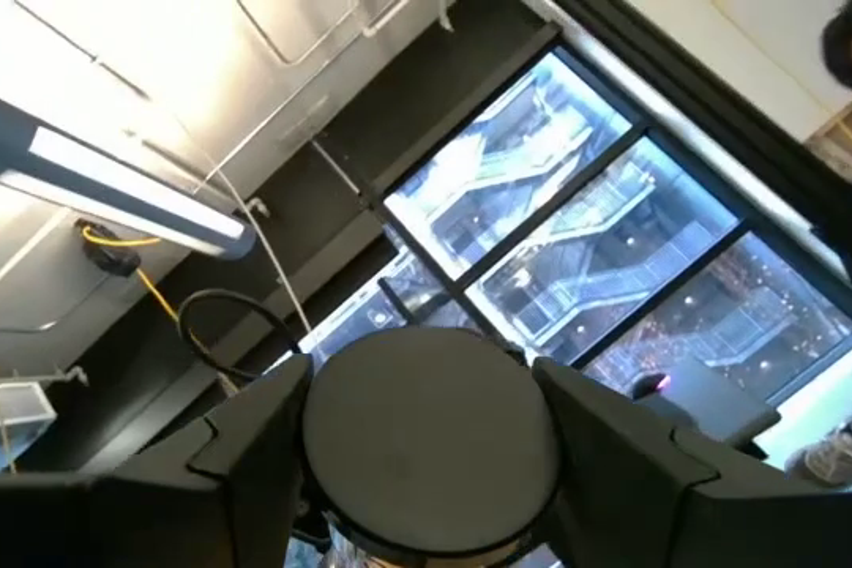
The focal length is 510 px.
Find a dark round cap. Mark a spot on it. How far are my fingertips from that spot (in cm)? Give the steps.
Where the fingertips would meet: at (419, 378), depth ~ 11.0 cm
Dark round cap: at (428, 434), depth ~ 8.8 cm
Forward = object depth - fingertip depth = 8.8 - 11.0 = -2.2 cm
Right of the fingertips ~ 0.0 cm
Down from the fingertips ~ 0.6 cm
Total distance = sqrt(forward**2 + right**2 + down**2) = sqrt((-2.2)**2 + 0.0**2 + 0.6**2) = 2.3 cm
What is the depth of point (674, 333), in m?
2.951
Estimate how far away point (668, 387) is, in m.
1.127
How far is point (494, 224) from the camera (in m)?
3.153
